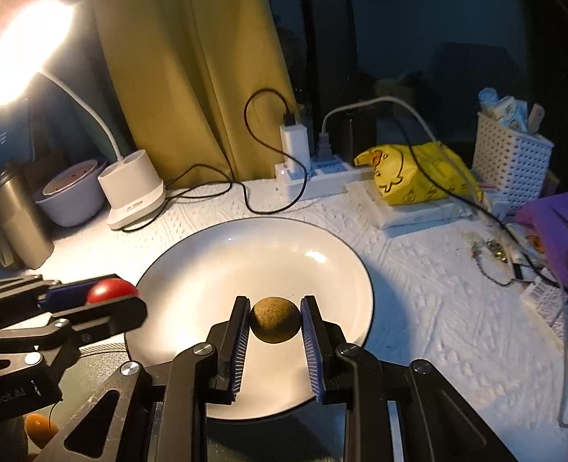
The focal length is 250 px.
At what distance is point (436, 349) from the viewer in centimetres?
13.3

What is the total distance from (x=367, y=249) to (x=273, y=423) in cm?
16.7

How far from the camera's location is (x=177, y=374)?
0.201 ft

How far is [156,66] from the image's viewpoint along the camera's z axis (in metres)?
0.23

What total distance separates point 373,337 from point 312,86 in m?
0.34

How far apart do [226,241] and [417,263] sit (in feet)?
0.58

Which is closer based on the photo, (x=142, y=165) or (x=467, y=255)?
(x=467, y=255)

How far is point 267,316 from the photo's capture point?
4.23 inches

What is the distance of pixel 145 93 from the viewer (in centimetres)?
26.4

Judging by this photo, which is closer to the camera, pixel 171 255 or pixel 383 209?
pixel 171 255

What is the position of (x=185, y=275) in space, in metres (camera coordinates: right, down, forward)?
(-0.086, 0.039, 0.202)

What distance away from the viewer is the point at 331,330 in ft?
0.31

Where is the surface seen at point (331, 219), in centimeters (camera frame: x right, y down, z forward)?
(5.2, -1.3, 26.2)

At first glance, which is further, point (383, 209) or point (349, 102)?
point (349, 102)

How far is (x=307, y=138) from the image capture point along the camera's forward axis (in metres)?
0.29

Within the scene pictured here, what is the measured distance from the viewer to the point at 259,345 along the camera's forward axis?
0.495ft

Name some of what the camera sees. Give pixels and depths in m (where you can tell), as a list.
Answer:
- orange fruit (39,426)
- dark round tray (91,349)
- round brown kiwi (275,319): 0.107 m
- steel tumbler (19,221)
- white basket (512,161)
- yellow bag (417,173): 0.211 m

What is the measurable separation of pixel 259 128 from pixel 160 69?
0.16 meters
